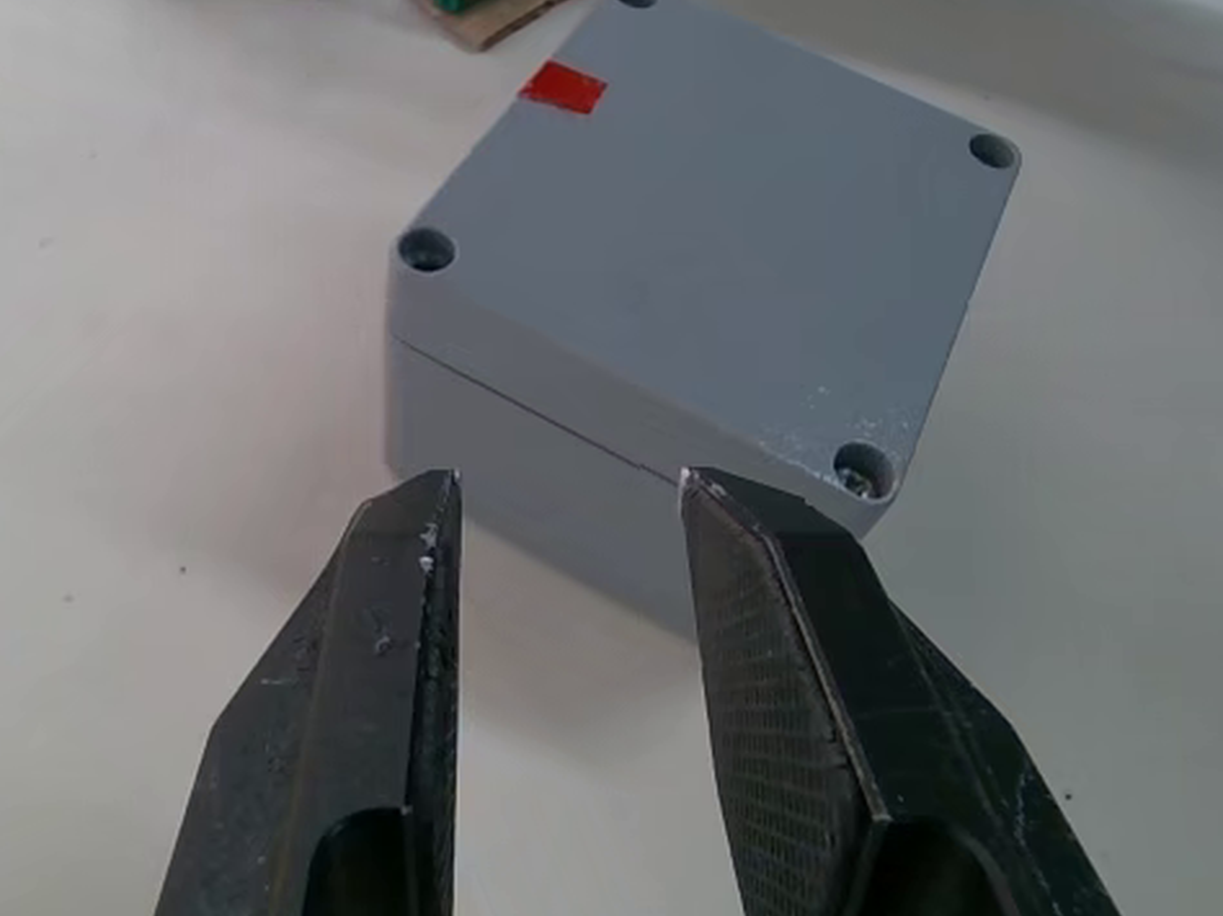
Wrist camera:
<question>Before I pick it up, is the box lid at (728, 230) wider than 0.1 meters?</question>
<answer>no</answer>
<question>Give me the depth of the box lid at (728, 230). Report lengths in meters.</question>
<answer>0.140</answer>
